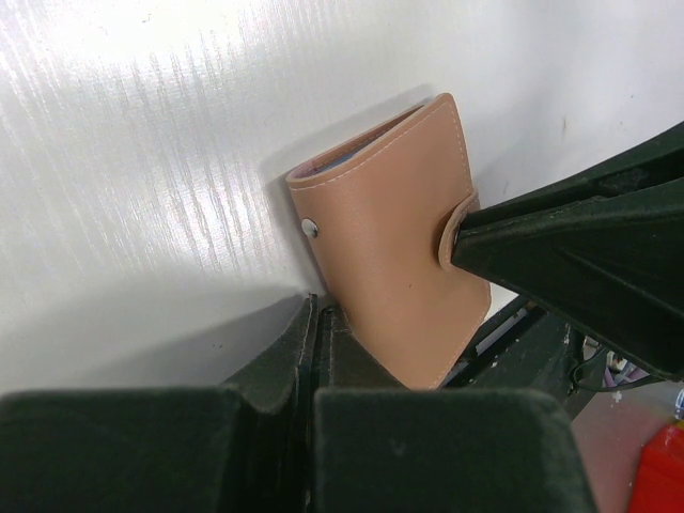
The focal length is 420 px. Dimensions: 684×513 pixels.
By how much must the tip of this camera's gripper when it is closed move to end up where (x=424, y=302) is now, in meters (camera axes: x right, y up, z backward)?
(0.037, 0.003, -0.011)

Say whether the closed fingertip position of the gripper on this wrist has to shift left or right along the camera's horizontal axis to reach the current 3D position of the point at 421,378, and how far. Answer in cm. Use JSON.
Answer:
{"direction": "right", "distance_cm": 3.7}

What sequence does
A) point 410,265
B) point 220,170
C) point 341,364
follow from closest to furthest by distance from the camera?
point 341,364 < point 220,170 < point 410,265

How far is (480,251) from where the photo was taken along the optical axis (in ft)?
0.491

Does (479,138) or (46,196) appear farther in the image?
(479,138)

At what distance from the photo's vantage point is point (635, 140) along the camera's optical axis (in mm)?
303

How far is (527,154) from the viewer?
0.715 feet

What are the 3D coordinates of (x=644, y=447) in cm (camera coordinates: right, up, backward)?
(39.2, -24.2, -54.0)

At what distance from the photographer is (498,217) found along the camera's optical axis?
154mm

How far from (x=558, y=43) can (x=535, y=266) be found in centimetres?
14.2

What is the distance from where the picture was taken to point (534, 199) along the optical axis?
0.147 metres

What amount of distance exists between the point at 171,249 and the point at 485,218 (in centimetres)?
11.0

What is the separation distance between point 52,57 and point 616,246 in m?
0.154

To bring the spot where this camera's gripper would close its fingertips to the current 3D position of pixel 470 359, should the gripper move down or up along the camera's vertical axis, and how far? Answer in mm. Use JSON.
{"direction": "down", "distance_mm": 40}

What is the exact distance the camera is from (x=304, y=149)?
136 millimetres

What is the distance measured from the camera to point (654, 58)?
11.42 inches

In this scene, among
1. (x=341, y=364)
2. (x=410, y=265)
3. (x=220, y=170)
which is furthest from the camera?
(x=410, y=265)

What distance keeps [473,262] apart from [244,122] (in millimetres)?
93

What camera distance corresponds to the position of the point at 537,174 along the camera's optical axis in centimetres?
22.8

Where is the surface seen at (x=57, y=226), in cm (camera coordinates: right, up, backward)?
(-6.9, 0.9, -9.9)

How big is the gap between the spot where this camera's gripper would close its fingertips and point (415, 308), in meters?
0.033

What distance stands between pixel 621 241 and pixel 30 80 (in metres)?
0.157

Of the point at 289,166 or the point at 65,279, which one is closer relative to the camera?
the point at 65,279

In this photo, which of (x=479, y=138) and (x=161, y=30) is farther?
(x=479, y=138)

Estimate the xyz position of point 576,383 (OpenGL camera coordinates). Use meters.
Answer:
(0.183, -0.096, -0.327)

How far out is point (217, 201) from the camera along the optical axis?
0.122 meters
